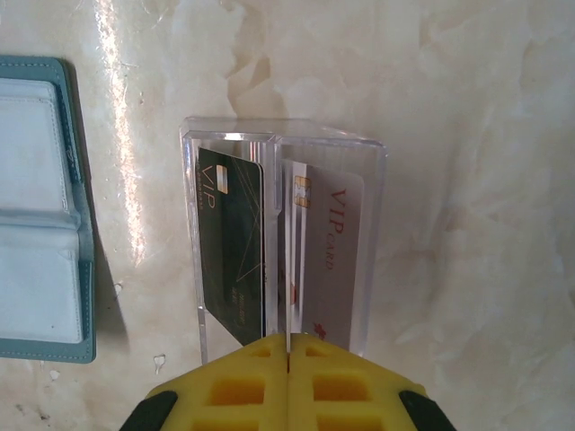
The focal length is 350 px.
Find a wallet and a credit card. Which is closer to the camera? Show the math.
Wallet: at (47, 238), depth ≈ 18.1 cm
Credit card: at (228, 180), depth ≈ 13.8 cm
Comparison: 13.8 < 18.1
Answer: credit card
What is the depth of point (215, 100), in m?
0.161
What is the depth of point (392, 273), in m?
0.184
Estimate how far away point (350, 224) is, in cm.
11.7
